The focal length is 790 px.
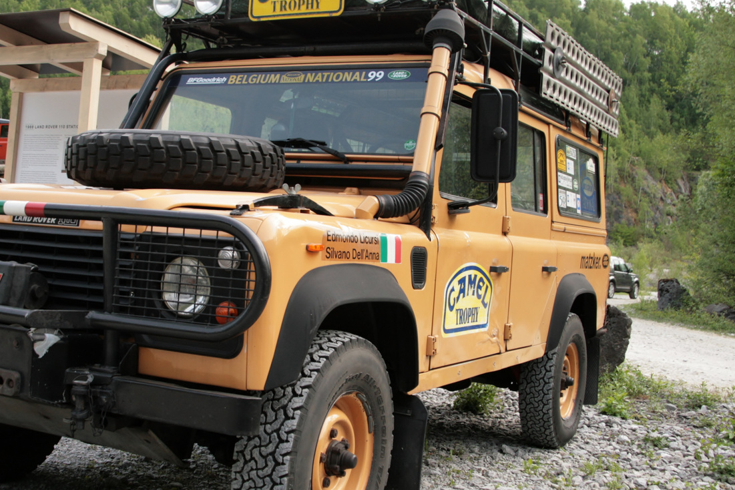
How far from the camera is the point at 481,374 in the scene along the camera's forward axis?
5.00 meters

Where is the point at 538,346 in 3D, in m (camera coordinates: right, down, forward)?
(1.10, 0.65, 5.16)

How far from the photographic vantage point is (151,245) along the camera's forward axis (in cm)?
264

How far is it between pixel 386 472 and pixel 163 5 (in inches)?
118

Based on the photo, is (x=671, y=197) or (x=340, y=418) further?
(x=671, y=197)

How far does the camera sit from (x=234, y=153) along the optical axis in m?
3.20

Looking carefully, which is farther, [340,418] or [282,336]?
[340,418]

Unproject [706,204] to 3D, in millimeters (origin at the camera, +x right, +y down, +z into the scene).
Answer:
(8658, -1032, 20820)

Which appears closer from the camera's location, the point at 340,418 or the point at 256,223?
the point at 256,223

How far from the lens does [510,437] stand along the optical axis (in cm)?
582

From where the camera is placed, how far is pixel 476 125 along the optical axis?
375 centimetres

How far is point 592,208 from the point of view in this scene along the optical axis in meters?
6.52

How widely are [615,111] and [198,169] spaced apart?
482 cm

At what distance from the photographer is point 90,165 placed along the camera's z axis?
10.4 feet

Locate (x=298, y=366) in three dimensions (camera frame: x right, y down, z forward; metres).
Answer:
(-0.24, 0.42, 2.69)

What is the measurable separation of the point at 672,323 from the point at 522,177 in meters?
15.1

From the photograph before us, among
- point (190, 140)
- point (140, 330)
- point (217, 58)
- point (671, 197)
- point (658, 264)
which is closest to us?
point (140, 330)

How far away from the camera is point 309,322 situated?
8.93 ft

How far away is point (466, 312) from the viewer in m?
4.04

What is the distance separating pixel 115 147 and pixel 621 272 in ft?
87.0

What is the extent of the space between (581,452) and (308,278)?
352 centimetres

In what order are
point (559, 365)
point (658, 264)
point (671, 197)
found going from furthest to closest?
point (671, 197) > point (658, 264) > point (559, 365)

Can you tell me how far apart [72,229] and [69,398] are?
1.98 feet
